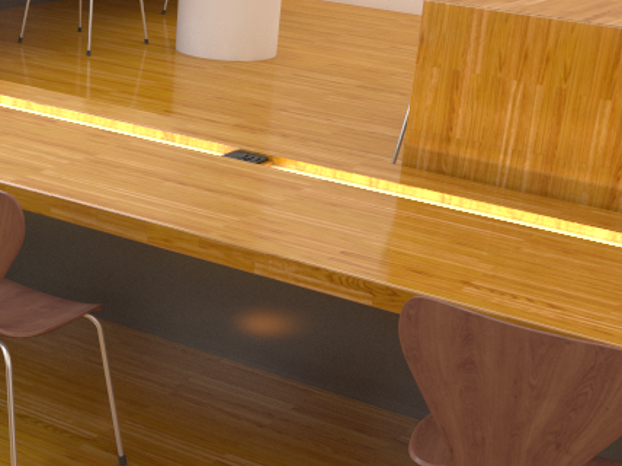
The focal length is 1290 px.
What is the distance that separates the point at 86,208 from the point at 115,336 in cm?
96

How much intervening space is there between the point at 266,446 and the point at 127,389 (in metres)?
0.42

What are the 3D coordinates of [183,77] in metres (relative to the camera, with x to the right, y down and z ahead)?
(-0.49, -0.59, 4.96)

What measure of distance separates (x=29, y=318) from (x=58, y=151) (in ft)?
1.65

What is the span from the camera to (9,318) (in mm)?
2575

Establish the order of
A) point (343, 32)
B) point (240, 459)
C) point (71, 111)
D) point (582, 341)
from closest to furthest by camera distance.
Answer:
point (582, 341)
point (240, 459)
point (71, 111)
point (343, 32)

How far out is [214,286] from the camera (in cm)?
337

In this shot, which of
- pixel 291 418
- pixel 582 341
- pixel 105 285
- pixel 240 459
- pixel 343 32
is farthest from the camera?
pixel 343 32

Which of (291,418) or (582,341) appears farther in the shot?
(291,418)

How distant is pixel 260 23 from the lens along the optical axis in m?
5.36

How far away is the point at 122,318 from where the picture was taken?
3.54m

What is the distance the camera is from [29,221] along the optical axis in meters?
3.63

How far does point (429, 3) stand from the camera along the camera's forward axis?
2981 millimetres

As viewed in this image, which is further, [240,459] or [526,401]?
[240,459]

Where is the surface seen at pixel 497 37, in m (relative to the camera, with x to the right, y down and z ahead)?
(0.40, -0.42, 2.93)

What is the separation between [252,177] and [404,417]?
0.75 m

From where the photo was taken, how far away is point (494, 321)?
1928 mm

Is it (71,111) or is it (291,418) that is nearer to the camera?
(291,418)

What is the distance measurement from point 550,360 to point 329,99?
2.99 metres

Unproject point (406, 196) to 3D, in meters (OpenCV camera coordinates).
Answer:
(0.21, -0.08, 2.91)

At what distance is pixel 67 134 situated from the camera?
309 cm

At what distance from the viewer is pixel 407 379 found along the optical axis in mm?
3160

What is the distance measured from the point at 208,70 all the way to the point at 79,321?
72.0 inches
